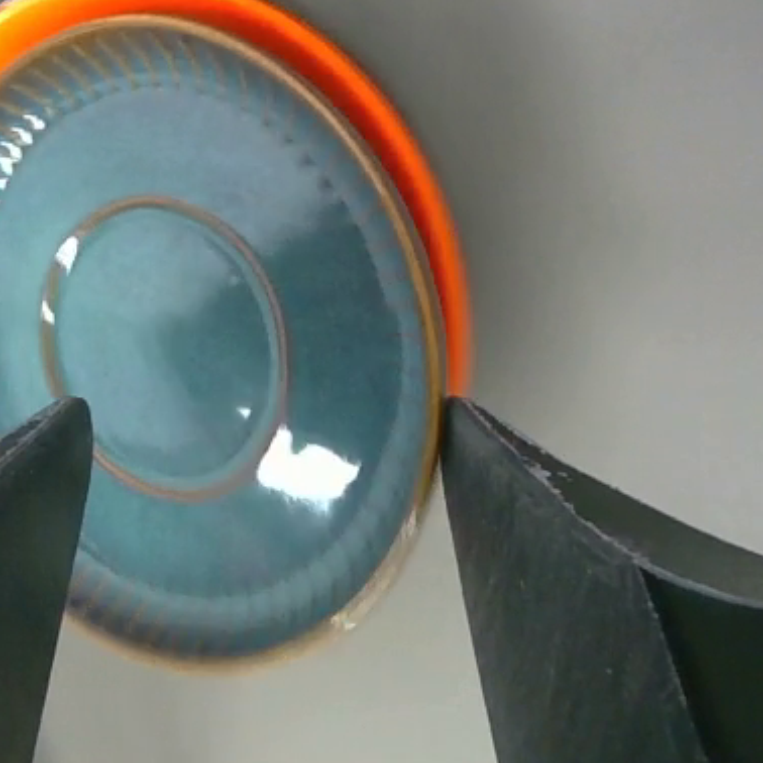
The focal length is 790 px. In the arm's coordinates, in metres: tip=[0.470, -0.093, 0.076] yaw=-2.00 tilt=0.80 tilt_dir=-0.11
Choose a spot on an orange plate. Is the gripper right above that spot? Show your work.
Orange plate: at (49, 9)
Going straight down, the gripper lands at: (308, 381)
Offset right in the picture ≈ -0.059 m
Offset up in the picture ≈ 0.083 m
Picture right, in the arm's axes = (cos(yaw), sin(yaw)) = (cos(-2.00), sin(-2.00)) = (-0.416, -0.909)
Picture up, in the arm's axes = (-sin(yaw), cos(yaw)) = (0.909, -0.416)
Move = offset right × picture right + offset up × picture up = -0.059 × (-0.416, -0.909) + 0.083 × (0.909, -0.416) = (0.100, 0.019) m
New position = tip + move = (0.470, -0.093) + (0.100, 0.019) = (0.570, -0.074) m
Length of the move = √(0.100² + 0.019²) = 0.102 m
Lined up (within 0.02 m)? 0.102 ≥ 0.02, so no
